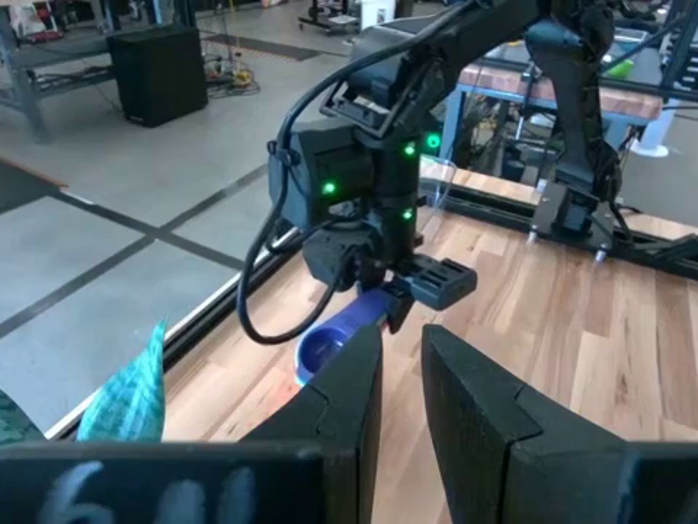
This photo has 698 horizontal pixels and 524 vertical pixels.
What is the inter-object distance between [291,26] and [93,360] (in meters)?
5.78

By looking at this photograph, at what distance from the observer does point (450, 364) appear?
0.271ft

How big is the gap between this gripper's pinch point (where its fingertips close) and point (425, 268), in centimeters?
30.7

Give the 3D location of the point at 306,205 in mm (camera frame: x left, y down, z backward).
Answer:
(31, -41, -350)

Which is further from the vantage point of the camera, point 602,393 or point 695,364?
point 695,364

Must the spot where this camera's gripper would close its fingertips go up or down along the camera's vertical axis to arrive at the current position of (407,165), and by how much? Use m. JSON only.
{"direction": "up", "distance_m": 0.099}

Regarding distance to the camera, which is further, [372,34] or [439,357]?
[372,34]

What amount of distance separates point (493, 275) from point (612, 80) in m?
1.27

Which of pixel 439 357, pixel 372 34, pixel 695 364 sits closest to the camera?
pixel 439 357

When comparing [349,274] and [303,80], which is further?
[303,80]

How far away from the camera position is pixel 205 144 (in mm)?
3206

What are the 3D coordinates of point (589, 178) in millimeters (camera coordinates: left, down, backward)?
(-346, -120, -665)

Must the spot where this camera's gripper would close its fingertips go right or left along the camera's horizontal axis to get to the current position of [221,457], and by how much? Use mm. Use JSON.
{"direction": "left", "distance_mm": 23}

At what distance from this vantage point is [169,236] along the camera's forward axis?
2308 millimetres

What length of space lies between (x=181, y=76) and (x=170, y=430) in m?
3.51

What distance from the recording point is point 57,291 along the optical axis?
1964 millimetres

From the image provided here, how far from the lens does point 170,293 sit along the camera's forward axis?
196.6cm

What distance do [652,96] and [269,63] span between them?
4.20 metres

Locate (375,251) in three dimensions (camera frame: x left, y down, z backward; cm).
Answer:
(-2.4, -0.9, -40.9)

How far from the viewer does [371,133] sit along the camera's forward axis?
347 mm

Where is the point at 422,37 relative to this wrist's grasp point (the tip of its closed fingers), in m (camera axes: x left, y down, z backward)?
(-0.040, -0.183, -0.231)

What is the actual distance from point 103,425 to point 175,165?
9.584ft

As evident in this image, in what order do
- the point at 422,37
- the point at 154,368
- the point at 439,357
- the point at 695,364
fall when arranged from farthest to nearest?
the point at 695,364
the point at 422,37
the point at 154,368
the point at 439,357

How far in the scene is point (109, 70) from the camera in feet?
11.79

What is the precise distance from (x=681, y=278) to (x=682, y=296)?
0.149 ft

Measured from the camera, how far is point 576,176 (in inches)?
26.90

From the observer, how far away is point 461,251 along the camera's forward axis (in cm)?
73.1
